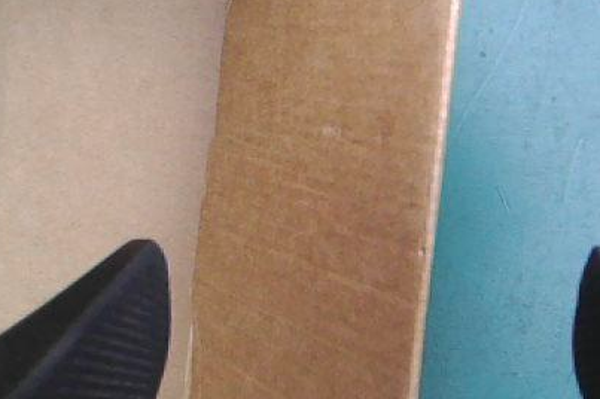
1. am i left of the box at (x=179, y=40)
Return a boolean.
False
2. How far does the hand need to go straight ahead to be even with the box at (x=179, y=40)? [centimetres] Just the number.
17.4
